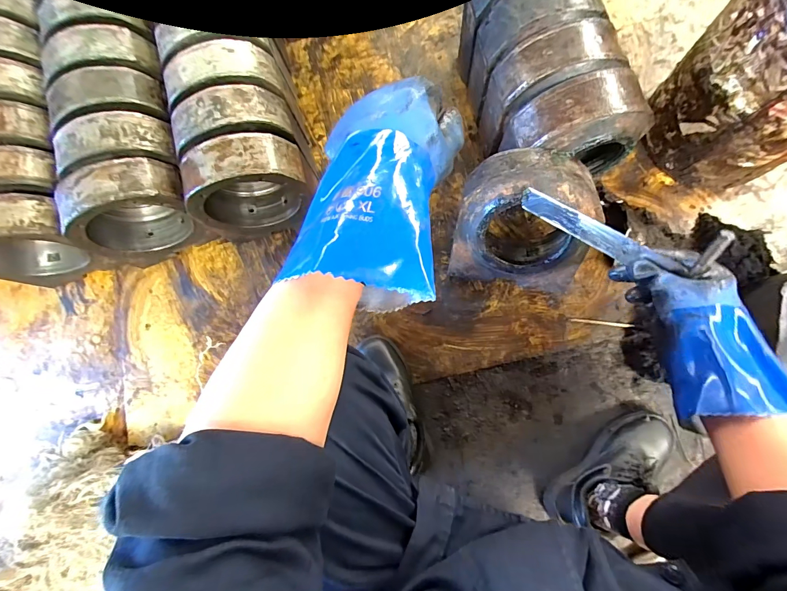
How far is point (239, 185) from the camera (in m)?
0.62
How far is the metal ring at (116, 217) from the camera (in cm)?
69.9
